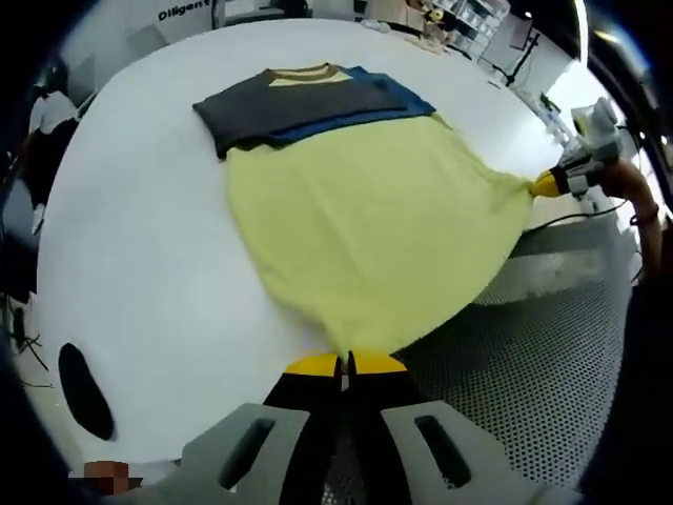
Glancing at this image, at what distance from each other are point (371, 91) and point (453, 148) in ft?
0.533

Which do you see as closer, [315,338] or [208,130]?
[315,338]

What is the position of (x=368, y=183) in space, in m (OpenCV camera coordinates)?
(0.027, -0.068, 0.213)

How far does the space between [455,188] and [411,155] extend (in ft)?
0.225

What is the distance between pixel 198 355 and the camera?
0.415ft

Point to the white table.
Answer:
[136,243]

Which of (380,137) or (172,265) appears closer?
(172,265)

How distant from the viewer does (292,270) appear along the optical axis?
16.5 centimetres

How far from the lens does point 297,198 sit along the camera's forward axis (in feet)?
0.623

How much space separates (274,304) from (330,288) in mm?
43

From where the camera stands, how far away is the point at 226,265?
157 mm

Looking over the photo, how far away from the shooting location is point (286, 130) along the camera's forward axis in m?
0.217

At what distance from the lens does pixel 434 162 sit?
0.254 metres

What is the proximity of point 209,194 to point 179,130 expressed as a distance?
0.448 feet

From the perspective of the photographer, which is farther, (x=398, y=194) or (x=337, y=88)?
(x=337, y=88)

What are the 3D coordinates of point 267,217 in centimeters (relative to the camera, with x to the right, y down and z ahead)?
(-6.2, -2.9, 17.8)

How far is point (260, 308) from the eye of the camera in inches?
5.94

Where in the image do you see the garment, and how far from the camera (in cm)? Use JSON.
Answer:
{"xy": [367, 226], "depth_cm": 19.2}

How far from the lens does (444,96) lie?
38.1 centimetres
